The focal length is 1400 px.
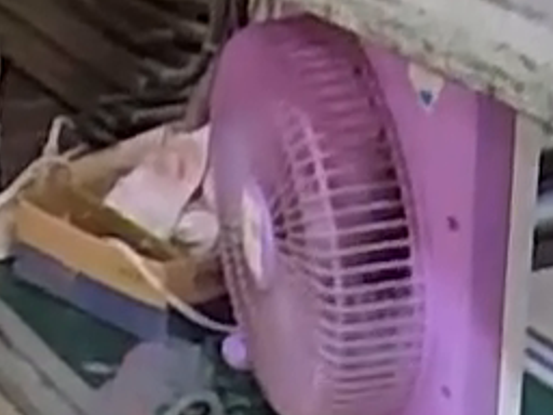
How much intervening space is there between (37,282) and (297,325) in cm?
34.4

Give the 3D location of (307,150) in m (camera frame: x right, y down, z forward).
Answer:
(0.018, -0.032, 0.795)

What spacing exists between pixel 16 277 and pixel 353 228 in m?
0.433

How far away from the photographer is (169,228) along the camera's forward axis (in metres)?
1.155

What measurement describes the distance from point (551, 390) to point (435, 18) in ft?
1.504

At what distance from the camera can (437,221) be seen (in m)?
0.770

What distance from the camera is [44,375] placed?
40.56 inches

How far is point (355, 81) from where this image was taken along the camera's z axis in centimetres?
81.1

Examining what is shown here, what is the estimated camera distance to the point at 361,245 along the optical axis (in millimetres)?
809

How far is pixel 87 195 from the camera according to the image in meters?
1.168

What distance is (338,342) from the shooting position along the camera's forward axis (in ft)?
2.814

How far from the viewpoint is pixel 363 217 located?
797 mm

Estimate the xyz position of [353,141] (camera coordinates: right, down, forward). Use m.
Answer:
(0.045, -0.039, 0.826)

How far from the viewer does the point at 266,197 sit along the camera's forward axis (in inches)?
33.96

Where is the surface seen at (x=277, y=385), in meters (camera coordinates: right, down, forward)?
(0.001, 0.116, 0.909)

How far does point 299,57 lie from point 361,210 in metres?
0.114

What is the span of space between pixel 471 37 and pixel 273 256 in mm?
303
